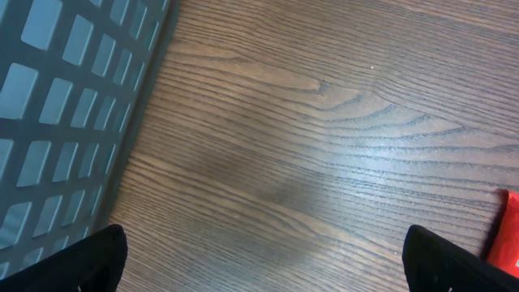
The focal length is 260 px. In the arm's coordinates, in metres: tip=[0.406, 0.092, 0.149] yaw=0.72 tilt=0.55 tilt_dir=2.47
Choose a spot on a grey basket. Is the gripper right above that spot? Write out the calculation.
Grey basket: at (83, 45)
Spot straight below the gripper: (277, 195)
Offset right in the picture ≈ -0.107 m
Offset up in the picture ≈ 0.095 m
Picture right, in the arm's axes = (cos(yaw), sin(yaw)) = (cos(0.72), sin(0.72)) = (0.752, 0.659)
Picture up, in the arm's axes = (-sin(yaw), cos(yaw)) = (-0.659, 0.752)
Move = offset right · picture right + offset up · picture up = -0.107 · (0.752, 0.659) + 0.095 · (-0.659, 0.752) = (-0.143, 0.001) m
Goal = tip + move = (0.406, 0.092) + (-0.143, 0.001) = (0.263, 0.093) m
Length of the move = √((-0.143)² + 0.001²) = 0.143 m
Lined up (within 0.02 m)? 0.143 ≥ 0.02, so no
